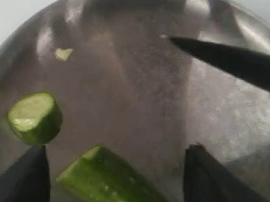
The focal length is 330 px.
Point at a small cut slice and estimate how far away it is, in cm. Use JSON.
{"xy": [35, 118], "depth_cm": 17.2}
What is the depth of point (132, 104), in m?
0.20
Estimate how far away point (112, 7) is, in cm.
22.0
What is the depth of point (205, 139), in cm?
21.0
